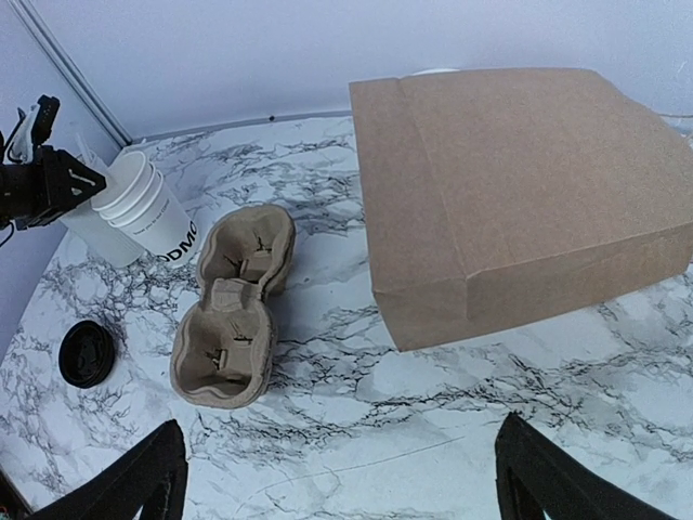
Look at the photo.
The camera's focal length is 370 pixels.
Let me know the depth of the spot at pixel <181, 467>. I need it in mm.
=> 88
Given the spot at pixel <290, 211> and the spot at pixel <275, 261>, return the one farther from the camera.
=> spot at pixel <290, 211>
Give the 3D distance separating the spot at pixel <523, 324> and the spot at pixel <78, 434>. I need it in mm.
=> 535
